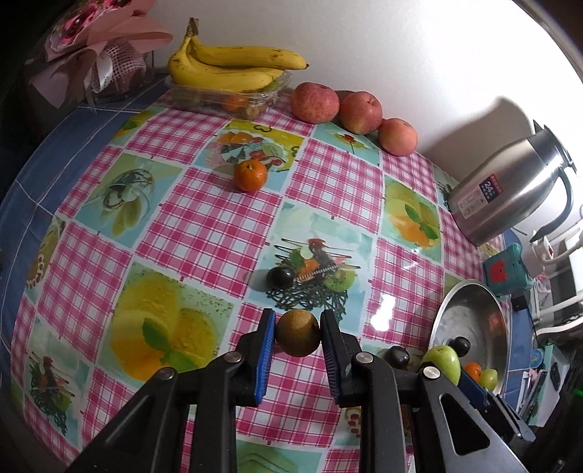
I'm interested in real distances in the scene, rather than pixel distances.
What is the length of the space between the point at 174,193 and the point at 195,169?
0.041 metres

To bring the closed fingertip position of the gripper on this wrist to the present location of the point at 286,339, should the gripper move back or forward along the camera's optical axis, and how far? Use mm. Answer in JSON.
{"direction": "back", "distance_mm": 22}

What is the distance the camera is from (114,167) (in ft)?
0.687

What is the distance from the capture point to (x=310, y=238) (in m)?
0.239

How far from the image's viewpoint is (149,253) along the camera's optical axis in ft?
0.621

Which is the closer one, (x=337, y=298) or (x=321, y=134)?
(x=337, y=298)

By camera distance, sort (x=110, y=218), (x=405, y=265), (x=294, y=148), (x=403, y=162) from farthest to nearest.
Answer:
(x=403, y=162) → (x=294, y=148) → (x=405, y=265) → (x=110, y=218)

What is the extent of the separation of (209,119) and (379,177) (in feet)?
0.888

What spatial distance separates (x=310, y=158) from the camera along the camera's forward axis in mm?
281

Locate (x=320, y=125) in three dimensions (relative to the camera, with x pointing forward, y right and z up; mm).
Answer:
(328, 43, 219)

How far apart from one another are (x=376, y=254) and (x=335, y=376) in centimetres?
20.3

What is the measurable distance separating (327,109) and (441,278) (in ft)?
0.996

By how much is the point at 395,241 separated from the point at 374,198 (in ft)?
0.210

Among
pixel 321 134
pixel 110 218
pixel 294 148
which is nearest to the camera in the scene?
pixel 110 218

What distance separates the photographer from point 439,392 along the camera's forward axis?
0.052m

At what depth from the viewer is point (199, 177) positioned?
0.768 feet

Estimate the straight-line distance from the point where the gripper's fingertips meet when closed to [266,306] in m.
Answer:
0.078

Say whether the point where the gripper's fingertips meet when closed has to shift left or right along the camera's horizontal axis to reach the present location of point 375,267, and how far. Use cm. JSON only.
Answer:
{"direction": "right", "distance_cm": 9.2}

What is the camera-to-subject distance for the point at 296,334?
0.108 m

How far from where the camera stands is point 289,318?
114 mm

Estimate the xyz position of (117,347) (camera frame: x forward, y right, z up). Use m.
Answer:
(0.148, -0.168, -0.086)

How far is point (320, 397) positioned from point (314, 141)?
1.071ft

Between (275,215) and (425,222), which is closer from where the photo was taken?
(275,215)

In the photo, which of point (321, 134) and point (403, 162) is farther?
point (403, 162)

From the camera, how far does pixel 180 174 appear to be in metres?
0.229

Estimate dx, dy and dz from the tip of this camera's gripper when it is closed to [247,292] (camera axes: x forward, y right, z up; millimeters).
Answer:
(72, -45, 1)

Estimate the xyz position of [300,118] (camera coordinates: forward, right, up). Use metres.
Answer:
(0.311, 0.008, 0.222)
